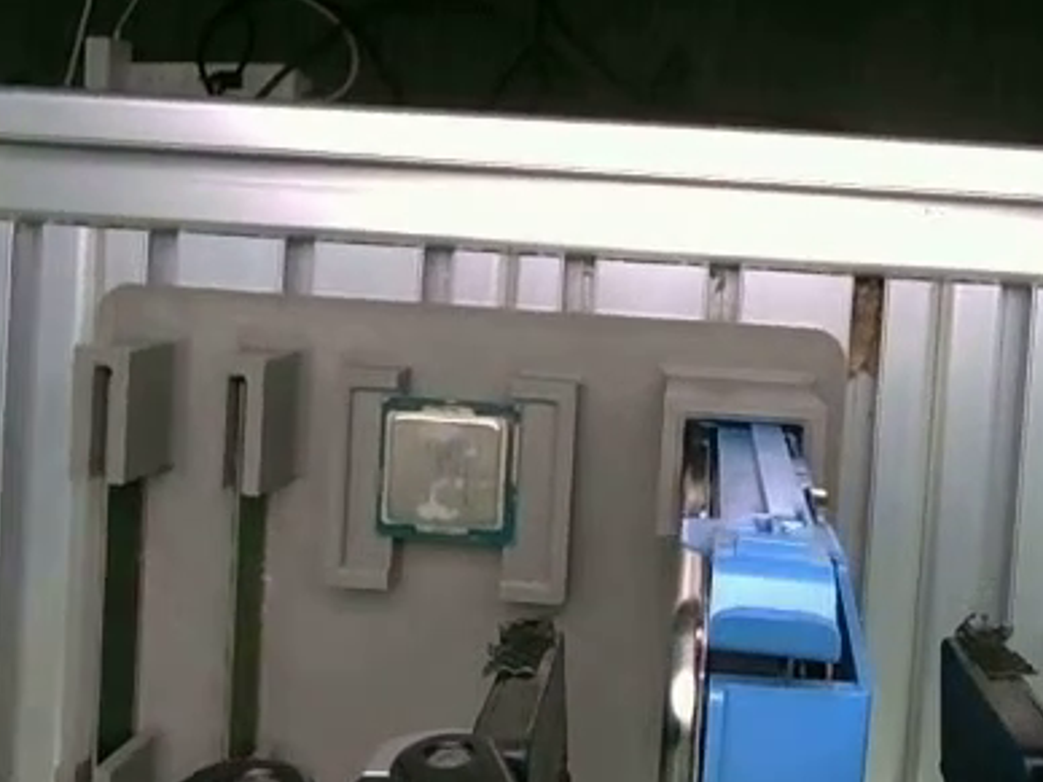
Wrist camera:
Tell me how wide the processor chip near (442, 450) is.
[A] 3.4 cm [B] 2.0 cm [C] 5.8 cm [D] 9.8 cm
A
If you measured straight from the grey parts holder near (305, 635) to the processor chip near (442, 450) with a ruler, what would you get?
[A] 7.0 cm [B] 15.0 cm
A
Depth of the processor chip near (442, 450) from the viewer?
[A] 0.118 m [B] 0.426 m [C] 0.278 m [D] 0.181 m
C
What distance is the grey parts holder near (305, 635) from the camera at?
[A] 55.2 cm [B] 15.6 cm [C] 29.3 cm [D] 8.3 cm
C
